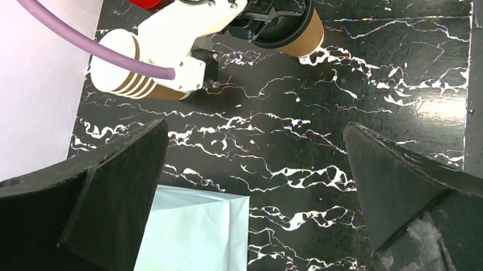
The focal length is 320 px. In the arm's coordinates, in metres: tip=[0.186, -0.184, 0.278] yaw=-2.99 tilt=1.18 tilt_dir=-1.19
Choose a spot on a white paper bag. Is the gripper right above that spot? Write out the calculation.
White paper bag: at (195, 240)
Going straight down, the gripper lands at: (367, 156)
Gap right in the picture ≈ -0.162 m
Gap up in the picture ≈ -0.091 m
Picture right, in the arm's axes = (cos(yaw), sin(yaw)) = (cos(-2.99), sin(-2.99)) = (-0.989, -0.151)
Picture up, in the arm's axes = (-sin(yaw), cos(yaw)) = (0.151, -0.989)
Move = gap right × picture right + gap up × picture up = -0.162 × (-0.989, -0.151) + (-0.091) × (0.151, -0.989) = (0.146, 0.114) m
Goal = tip + move = (0.186, -0.184) + (0.146, 0.114) = (0.332, -0.070) m
Distance to move = √(0.146² + 0.114²) = 0.185 m
Lined up (within 0.02 m)? 0.185 ≥ 0.02, so no
